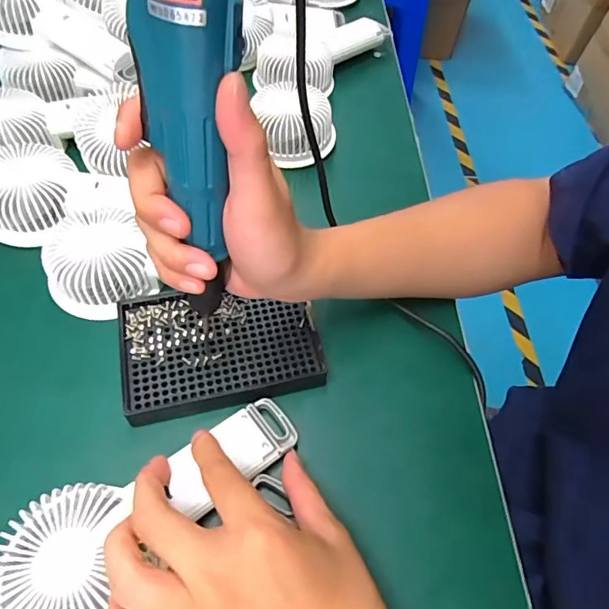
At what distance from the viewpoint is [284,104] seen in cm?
43.5

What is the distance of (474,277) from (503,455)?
0.534 feet

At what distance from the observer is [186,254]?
0.245m

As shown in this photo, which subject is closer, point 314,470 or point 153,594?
point 153,594

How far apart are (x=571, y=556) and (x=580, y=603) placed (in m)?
0.027

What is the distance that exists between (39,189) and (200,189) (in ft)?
0.716

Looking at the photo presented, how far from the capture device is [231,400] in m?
0.322

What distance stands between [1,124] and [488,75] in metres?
1.723

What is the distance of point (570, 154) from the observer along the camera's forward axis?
1557mm

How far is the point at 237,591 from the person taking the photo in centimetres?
20.0

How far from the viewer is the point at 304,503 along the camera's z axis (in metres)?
0.262

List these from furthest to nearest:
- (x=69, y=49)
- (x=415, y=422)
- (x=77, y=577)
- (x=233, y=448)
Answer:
1. (x=69, y=49)
2. (x=415, y=422)
3. (x=233, y=448)
4. (x=77, y=577)

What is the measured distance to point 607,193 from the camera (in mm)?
295

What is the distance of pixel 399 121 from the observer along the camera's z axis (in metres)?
0.516

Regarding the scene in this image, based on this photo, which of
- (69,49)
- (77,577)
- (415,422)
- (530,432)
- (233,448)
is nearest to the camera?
(77,577)

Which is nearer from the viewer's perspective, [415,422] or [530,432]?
[415,422]

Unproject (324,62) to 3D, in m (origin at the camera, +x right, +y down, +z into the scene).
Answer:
(0.021, -0.260, 0.499)

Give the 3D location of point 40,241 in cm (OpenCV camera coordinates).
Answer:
(-21.6, -5.2, 38.0)

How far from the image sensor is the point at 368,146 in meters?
0.485

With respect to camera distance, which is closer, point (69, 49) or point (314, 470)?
point (314, 470)

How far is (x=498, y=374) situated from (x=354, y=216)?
837mm

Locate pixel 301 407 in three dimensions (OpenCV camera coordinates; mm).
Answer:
(-2, 73, 330)

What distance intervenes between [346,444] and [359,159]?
28.9 centimetres
